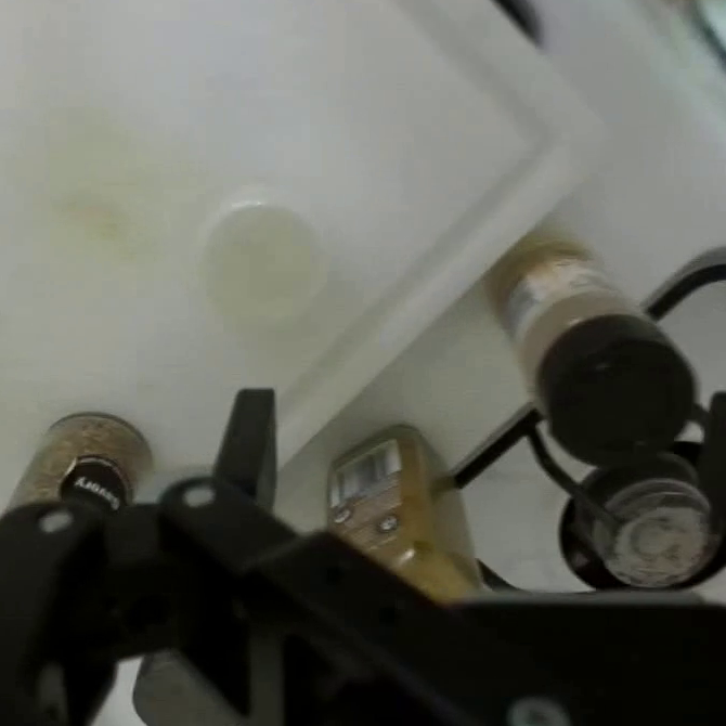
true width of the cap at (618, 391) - 0.043 m.
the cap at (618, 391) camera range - 0.238 m.
